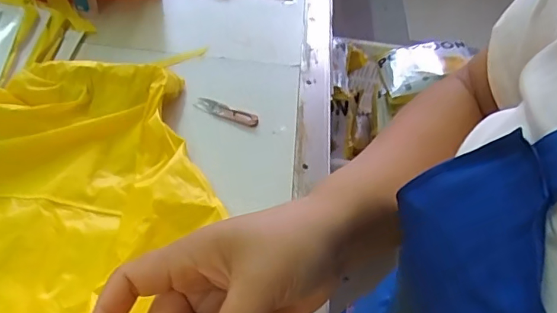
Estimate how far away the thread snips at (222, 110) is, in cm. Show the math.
Opposite edges: (196, 101), (258, 123)
Actual span ~ 10.2 cm
Apparent span = sqrt((258 - 196)**2 + (123 - 101)**2) = 66 px
Focal length ~ 470 px
Depth = focal length * actual span / apparent span = 470 * 10.2 / 66 = 72.6 cm
